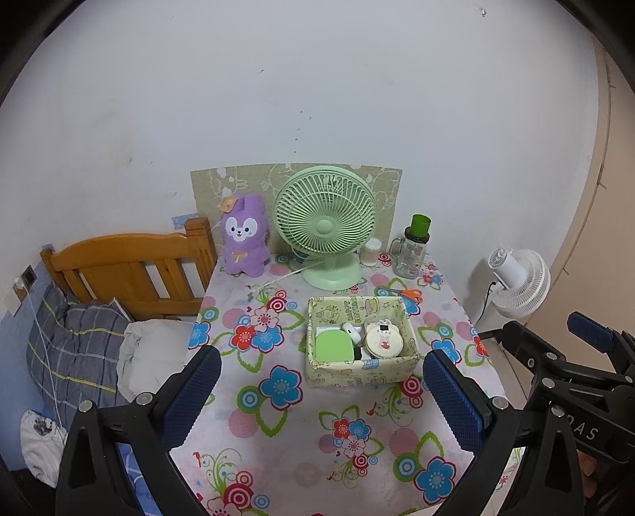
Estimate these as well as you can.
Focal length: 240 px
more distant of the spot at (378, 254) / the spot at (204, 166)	spot at (378, 254)
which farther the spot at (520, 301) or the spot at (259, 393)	spot at (520, 301)
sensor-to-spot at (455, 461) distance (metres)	0.303
